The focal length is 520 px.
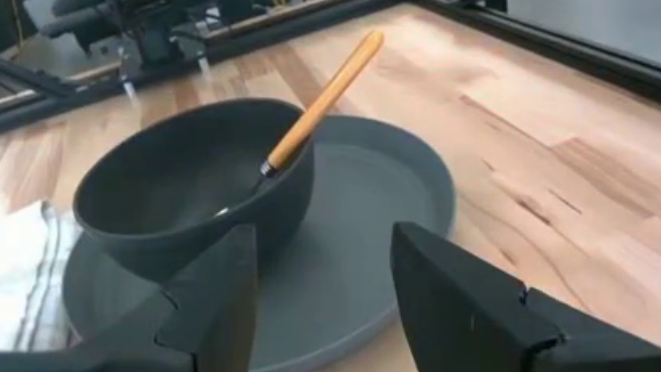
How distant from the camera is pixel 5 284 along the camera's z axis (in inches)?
13.32

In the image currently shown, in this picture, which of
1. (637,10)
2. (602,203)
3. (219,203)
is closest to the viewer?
(602,203)

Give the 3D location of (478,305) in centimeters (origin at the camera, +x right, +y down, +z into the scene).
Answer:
(2.0, 1.6, 7.4)

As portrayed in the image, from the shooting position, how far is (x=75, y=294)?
312 mm

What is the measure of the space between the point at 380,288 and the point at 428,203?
0.255 feet

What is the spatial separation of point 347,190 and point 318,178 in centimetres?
3.2

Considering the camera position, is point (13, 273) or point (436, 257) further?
point (13, 273)

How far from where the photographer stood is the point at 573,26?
9.156 feet

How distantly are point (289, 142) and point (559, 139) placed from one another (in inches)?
8.35

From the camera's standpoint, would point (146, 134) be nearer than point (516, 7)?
Yes

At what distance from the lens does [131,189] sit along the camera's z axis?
333 mm

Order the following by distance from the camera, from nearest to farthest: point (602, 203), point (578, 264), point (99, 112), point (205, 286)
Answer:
point (205, 286)
point (578, 264)
point (602, 203)
point (99, 112)

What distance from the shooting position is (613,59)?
0.45 m

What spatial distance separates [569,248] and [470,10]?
407 mm

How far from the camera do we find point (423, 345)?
0.09 m

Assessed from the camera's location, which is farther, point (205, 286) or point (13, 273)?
point (13, 273)

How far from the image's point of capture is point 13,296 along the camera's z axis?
1.072ft

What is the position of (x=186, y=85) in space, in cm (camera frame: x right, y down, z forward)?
(-19.0, -13.2, 66.2)

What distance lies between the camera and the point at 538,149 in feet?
1.28

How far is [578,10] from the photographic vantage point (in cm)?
295.4

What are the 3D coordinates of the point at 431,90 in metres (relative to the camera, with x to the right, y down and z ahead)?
(0.095, -0.092, 0.504)

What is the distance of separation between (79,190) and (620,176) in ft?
1.10

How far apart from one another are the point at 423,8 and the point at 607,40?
2.26 m
